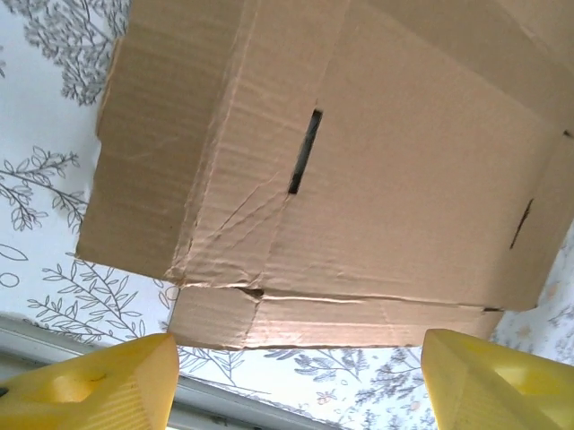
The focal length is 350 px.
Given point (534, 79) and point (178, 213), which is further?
point (534, 79)

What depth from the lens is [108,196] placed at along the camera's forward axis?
137mm

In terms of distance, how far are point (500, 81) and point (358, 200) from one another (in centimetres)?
12.0

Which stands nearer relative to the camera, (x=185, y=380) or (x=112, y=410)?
(x=112, y=410)

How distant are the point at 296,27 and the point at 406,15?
0.065 meters

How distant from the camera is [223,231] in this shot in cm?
15.4

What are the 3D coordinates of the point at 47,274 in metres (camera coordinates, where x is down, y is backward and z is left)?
(0.024, -0.138, 0.097)

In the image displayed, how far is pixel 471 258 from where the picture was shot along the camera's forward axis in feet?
0.831

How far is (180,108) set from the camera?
13.7 centimetres

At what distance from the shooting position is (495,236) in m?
0.257

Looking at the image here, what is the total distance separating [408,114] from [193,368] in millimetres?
176

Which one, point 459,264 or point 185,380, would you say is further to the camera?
point 459,264

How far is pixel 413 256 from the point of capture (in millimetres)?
223

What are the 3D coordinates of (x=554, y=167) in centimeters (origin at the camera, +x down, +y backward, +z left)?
(-3.6, -26.1, -20.0)

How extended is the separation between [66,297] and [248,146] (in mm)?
99

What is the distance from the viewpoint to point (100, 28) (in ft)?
0.405

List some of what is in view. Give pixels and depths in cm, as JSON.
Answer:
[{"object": "box", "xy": [359, 179], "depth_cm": 18.3}]

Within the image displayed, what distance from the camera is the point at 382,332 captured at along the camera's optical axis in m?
0.235
